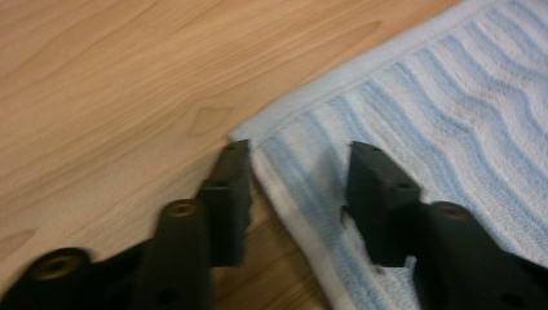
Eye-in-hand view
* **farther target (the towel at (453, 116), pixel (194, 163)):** towel at (453, 116)
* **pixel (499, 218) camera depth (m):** 0.108
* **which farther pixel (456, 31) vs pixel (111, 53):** pixel (456, 31)
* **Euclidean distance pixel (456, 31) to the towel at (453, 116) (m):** 0.056
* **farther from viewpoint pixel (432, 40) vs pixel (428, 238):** pixel (432, 40)
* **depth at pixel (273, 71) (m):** 0.132
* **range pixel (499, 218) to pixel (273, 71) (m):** 0.111
